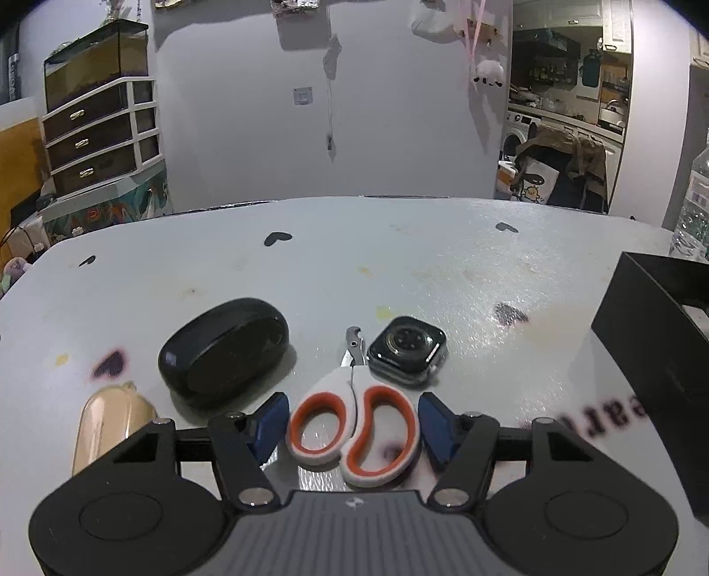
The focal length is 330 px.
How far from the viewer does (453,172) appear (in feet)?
3.22

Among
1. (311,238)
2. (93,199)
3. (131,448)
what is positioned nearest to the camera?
(131,448)

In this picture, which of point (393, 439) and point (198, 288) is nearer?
point (393, 439)

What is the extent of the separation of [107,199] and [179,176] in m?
0.32

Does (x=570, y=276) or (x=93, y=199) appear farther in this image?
(x=93, y=199)

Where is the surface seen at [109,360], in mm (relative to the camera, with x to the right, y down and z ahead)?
(-169, 26, 183)

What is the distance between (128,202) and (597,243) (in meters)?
0.97

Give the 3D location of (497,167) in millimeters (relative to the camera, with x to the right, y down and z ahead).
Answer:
(502, -543, 984)

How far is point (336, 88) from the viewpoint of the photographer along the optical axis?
78.5 centimetres

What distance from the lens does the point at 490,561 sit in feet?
0.14

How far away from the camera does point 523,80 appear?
2.24 m

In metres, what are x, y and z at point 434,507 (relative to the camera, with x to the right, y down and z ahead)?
(0.016, 0.037, 0.058)

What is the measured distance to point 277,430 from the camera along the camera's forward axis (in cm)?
12.1

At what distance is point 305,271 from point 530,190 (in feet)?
3.50

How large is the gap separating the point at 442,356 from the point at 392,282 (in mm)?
82

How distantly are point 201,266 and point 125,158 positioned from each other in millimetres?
702

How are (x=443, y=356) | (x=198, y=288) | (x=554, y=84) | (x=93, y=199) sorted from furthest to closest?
(x=554, y=84) > (x=93, y=199) > (x=198, y=288) > (x=443, y=356)

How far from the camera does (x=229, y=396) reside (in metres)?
0.17

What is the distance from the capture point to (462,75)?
0.76 metres

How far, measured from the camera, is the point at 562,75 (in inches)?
71.28

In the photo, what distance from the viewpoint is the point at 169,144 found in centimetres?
81.0

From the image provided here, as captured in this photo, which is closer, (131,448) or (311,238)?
(131,448)

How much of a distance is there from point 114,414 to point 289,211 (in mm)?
305
